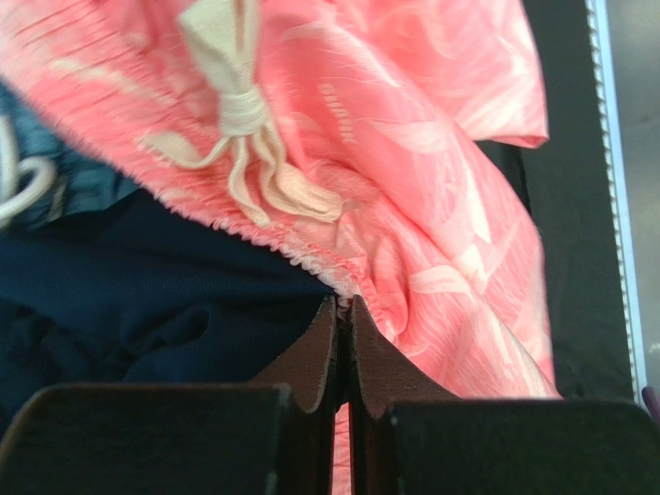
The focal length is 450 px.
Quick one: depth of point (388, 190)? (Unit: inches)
~6.4 inches.
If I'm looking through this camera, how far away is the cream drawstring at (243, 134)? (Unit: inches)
~5.8 inches.
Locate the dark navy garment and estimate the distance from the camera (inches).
(160, 294), 5.9 inches
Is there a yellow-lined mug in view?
Nope.
